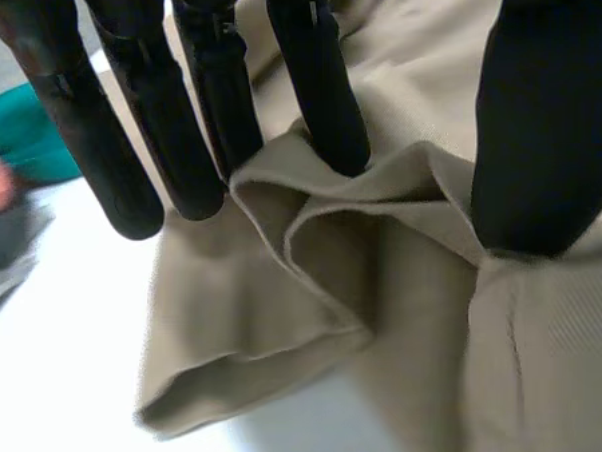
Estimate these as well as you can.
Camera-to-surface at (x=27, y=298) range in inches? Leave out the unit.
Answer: 11.1
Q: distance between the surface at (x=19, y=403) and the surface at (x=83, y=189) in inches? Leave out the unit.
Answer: 6.2
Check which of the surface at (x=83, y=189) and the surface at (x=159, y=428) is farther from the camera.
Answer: surface at (x=83, y=189)
